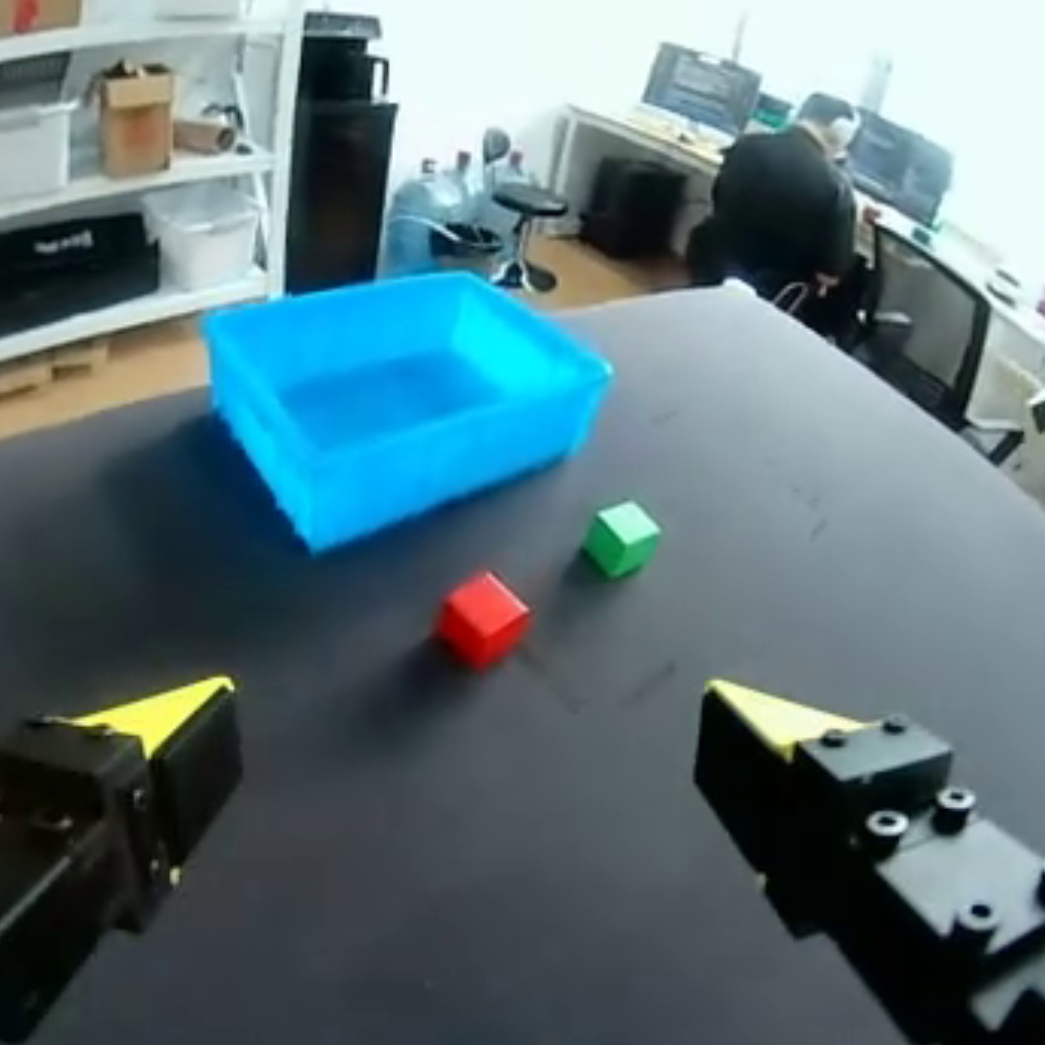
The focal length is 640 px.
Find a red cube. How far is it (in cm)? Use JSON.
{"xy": [481, 624], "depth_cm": 29.5}
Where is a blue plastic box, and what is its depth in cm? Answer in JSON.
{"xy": [387, 399], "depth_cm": 46.4}
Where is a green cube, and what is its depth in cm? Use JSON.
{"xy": [624, 536], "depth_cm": 36.1}
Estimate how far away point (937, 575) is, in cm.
42.3
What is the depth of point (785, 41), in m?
2.612
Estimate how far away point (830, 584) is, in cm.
39.6
